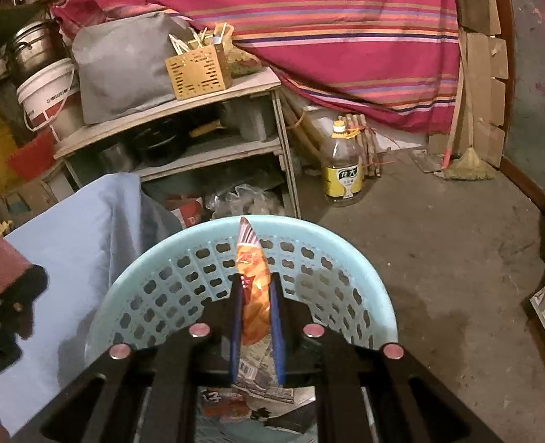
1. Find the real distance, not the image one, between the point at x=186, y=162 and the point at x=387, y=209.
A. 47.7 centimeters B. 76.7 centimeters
B.
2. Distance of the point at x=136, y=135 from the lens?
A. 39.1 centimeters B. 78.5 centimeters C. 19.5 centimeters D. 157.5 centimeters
B.
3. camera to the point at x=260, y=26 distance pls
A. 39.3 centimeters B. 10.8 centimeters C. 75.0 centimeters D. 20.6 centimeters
C.
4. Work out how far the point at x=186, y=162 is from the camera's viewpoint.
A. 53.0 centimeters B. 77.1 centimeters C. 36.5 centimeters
B.
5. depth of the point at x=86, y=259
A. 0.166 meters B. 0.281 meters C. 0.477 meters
B.
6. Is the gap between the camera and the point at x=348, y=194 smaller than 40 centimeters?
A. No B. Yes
A.
